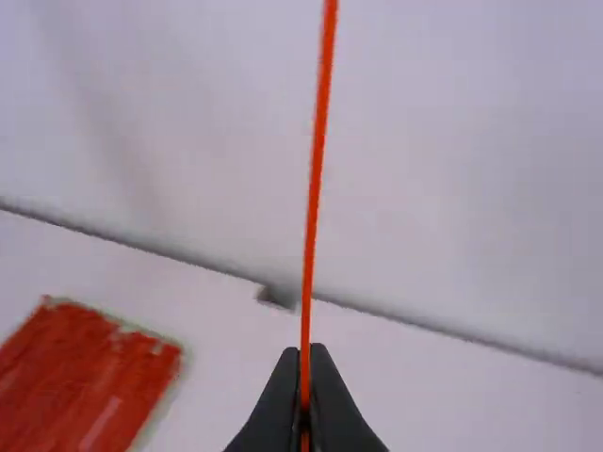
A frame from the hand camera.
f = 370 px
What's the distance from my viewpoint to point (584, 355) (millimetres)?
approx. 422 mm
Which object lies further away from the lens, point (478, 295) or point (362, 161)?
point (478, 295)
Would point (34, 357) be more than 900 mm from the camera in this shot?
nope
